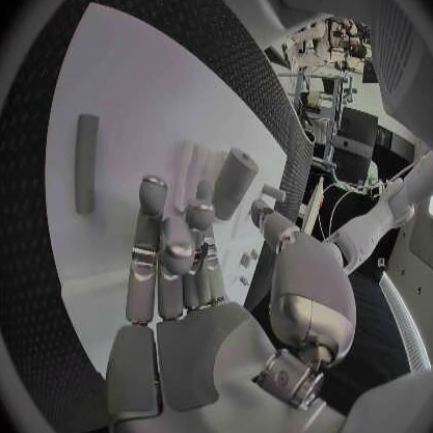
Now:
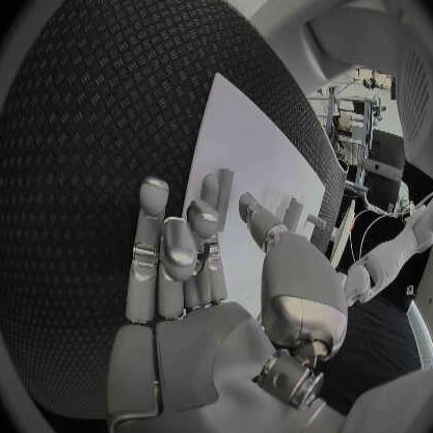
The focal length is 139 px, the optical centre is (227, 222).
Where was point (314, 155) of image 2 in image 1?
[268, 112]
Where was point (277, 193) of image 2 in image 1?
[207, 153]
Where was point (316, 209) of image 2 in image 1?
[276, 180]
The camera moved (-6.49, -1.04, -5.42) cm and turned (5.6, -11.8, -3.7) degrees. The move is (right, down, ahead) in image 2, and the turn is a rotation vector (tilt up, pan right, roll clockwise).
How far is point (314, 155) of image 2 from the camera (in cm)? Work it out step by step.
Same point in image 1: (268, 112)
Lens distortion: too large to triangulate
Depth by eye ~ 25.5 cm
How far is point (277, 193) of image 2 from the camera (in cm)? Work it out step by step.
Same point in image 1: (207, 153)
Lens distortion: too large to triangulate
Depth by eye ~ 20.3 cm
